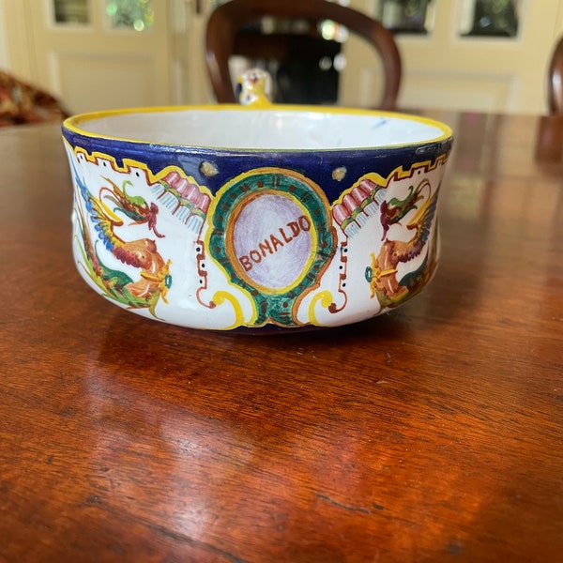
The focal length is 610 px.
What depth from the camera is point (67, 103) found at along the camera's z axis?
10.1 ft

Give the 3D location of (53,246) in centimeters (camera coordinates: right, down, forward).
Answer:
(-16, -3, 43)

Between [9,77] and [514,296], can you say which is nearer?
[514,296]

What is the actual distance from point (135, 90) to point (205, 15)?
509mm

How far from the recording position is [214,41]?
3.83 feet

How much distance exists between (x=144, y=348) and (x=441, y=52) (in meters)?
2.33

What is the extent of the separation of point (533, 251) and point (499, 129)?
673 mm

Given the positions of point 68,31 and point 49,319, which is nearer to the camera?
point 49,319

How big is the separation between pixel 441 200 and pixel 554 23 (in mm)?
1935

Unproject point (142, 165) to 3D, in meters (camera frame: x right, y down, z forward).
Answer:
(-0.06, -0.05, 0.25)

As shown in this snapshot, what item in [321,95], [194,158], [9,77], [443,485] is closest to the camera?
[443,485]

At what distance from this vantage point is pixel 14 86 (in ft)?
7.78

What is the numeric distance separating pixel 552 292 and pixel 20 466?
0.31 metres

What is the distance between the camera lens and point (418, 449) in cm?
22

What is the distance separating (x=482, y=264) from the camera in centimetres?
42

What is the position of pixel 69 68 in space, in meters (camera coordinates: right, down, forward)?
(-1.05, -1.06, 3.01)

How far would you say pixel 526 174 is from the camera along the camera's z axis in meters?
0.71

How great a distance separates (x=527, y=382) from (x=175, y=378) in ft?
0.51

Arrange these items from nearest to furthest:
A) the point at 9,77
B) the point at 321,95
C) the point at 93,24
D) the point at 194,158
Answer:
the point at 194,158, the point at 9,77, the point at 93,24, the point at 321,95

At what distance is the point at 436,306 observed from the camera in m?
0.34

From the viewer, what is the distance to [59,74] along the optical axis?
9.96ft

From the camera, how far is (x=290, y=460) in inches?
8.4

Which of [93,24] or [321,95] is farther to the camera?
[321,95]
